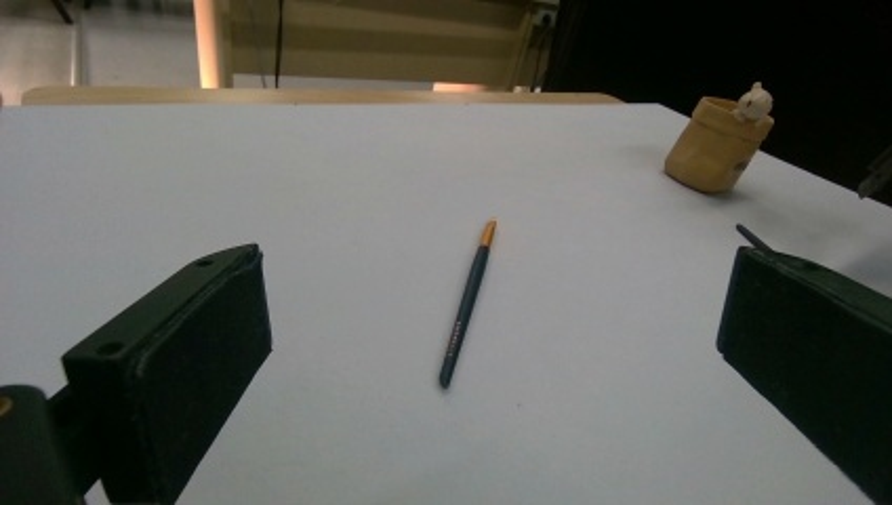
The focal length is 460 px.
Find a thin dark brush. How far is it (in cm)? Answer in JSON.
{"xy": [468, 306], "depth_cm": 22.7}
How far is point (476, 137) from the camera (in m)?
0.441
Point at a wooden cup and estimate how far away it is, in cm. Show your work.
Location: (720, 144)
Edges: (693, 117), (755, 154)
Span in the image = √((755 - 693)² + (154 - 117)²) = 72 px
Actual span ≈ 6.8 cm
Distance from the camera = focal length × actual span / span in the image = 460 × 6.8 / 72 = 43.4 cm
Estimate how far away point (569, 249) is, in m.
0.304
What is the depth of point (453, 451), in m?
0.167
